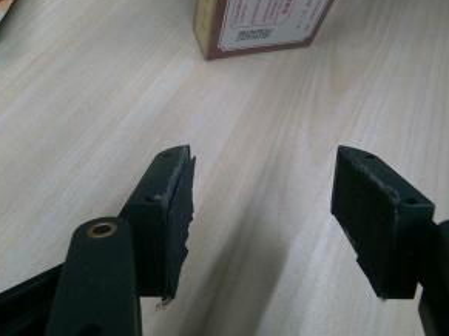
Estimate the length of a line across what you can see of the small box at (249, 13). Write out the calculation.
True span ~ 6.0 cm
Opposite edges: (196, 13), (326, 13)
Span in pixels = 326 - 196 = 130 px
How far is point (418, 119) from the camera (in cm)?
16.7
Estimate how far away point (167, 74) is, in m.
0.15
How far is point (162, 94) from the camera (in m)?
0.14
